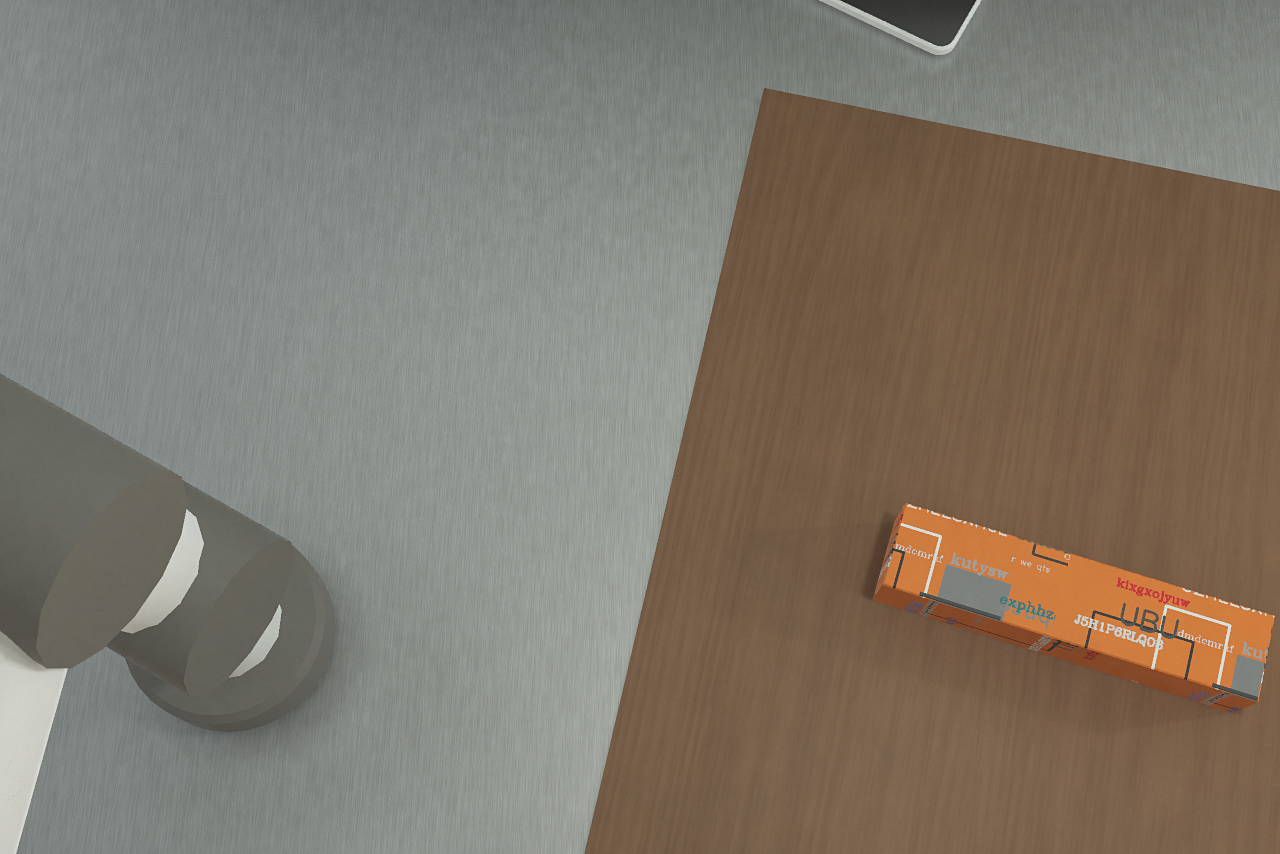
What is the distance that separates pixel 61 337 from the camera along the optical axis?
88.6 centimetres

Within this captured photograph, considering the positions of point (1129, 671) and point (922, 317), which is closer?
point (1129, 671)

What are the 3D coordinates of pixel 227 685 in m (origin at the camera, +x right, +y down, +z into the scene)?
(-0.211, 0.132, 0.785)

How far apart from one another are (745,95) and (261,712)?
461mm

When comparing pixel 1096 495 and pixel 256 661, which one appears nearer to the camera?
pixel 256 661

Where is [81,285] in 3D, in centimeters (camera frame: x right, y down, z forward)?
(-32.7, -8.3, 89.7)

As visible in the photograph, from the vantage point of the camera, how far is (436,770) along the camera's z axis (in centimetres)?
80.5

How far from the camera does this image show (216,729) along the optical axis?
801 mm

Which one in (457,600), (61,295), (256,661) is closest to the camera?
(256,661)

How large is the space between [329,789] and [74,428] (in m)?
0.322

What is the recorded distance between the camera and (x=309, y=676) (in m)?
0.797

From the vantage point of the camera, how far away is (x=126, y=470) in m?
0.533

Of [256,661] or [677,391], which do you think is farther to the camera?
[677,391]

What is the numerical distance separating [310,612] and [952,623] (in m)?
0.341

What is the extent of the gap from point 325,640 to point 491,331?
20.3cm

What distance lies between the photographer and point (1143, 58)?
0.947 metres

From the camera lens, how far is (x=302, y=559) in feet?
2.654

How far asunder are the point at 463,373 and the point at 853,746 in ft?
0.986

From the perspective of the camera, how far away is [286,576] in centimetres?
71.7

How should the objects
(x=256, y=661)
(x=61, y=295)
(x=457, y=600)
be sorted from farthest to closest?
(x=61, y=295)
(x=457, y=600)
(x=256, y=661)

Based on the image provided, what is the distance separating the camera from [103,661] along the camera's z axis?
32.44 inches

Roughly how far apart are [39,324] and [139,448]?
3.96 inches

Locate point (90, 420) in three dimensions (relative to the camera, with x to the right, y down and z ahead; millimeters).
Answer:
(-312, -4, 869)
